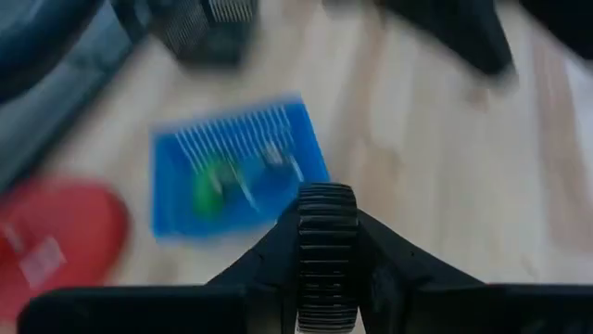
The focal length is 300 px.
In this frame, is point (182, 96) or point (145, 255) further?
point (182, 96)

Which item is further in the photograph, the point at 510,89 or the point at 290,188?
the point at 510,89

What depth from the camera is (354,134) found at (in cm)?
34.5

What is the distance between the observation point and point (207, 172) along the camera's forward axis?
0.935 ft

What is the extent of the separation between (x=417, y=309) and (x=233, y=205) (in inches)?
10.50

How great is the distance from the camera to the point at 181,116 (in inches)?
15.20

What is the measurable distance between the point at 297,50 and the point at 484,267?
0.35 metres

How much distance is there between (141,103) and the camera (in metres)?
0.41

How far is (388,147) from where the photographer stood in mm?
332

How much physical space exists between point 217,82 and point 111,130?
0.491 ft

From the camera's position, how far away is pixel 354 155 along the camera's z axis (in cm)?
33.0

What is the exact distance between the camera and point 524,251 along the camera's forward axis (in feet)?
0.86

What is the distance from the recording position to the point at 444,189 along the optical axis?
0.981 ft

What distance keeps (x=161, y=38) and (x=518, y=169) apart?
0.45m

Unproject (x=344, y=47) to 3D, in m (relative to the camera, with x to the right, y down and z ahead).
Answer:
(0.065, -0.173, 0.424)

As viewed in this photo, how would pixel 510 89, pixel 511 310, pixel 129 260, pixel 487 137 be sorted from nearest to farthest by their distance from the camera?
pixel 511 310 → pixel 129 260 → pixel 487 137 → pixel 510 89

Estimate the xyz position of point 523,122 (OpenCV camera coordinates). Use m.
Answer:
(0.250, -0.053, 0.330)

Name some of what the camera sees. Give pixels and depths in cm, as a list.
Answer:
- ridged black disc (326,236): 8.6 cm
